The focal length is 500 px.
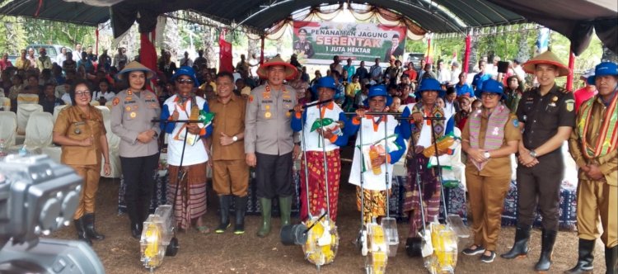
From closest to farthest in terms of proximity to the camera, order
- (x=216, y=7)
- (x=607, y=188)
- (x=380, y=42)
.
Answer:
(x=607, y=188) < (x=216, y=7) < (x=380, y=42)

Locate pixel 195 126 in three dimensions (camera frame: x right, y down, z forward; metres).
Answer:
(-1.02, -0.09, 4.55)

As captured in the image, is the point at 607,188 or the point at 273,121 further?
the point at 273,121

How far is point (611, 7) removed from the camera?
127 inches

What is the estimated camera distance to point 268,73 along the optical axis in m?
4.70

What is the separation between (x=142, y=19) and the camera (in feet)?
18.1

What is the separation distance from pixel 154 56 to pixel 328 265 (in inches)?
132

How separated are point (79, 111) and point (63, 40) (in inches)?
932

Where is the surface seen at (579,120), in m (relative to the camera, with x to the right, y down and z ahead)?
(2.09, -0.12, 3.90)

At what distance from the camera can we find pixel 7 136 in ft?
21.1

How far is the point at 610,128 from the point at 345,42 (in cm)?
1529

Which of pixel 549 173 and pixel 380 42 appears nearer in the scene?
pixel 549 173

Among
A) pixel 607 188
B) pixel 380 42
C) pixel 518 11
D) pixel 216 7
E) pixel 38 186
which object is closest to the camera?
pixel 38 186

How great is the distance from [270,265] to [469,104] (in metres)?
3.91

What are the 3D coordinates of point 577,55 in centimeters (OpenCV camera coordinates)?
(230, -70, 432)

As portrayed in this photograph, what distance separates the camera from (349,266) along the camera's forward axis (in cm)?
423

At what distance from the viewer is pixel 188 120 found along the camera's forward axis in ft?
14.6

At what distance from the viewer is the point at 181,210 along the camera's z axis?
16.2 feet

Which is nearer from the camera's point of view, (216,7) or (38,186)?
(38,186)

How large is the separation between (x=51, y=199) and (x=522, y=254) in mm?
4193

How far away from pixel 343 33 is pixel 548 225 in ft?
49.1

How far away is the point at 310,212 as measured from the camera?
4.52m

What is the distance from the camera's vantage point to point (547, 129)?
401 centimetres
